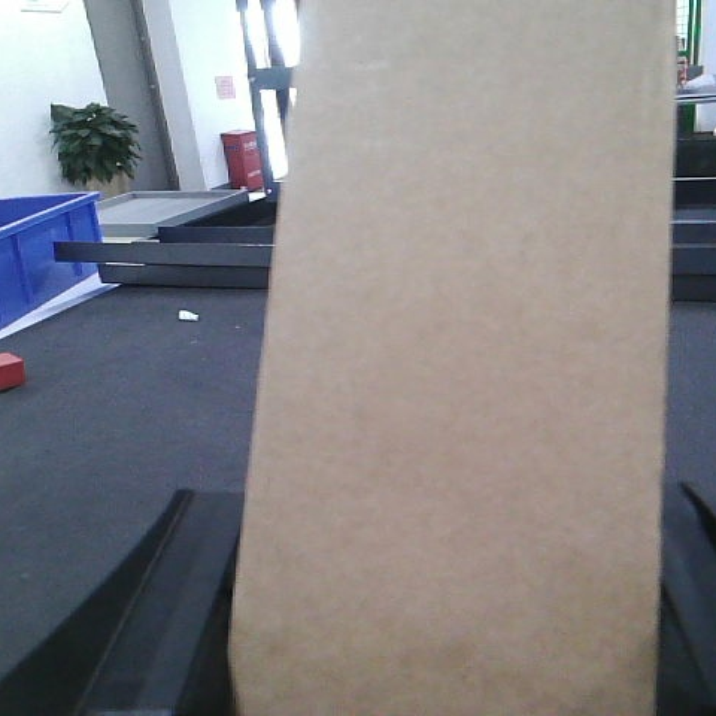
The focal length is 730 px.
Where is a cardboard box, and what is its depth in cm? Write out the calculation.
Location: (464, 373)
Edge pixels: (263, 351), (665, 365)
Span in pixels = sqrt((665 - 263)**2 + (365 - 351)**2) = 402 px
Physical span ~ 4.7 cm
Distance = focal length * physical span / span in pixels = 730 * 4.7 / 402 = 8.5 cm
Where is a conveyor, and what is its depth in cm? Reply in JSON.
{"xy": [84, 446], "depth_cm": 78.7}
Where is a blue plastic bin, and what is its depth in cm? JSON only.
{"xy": [15, 254], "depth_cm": 121.1}
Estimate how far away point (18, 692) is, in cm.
6.8
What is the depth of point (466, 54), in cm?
8.9
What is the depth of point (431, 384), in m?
0.086
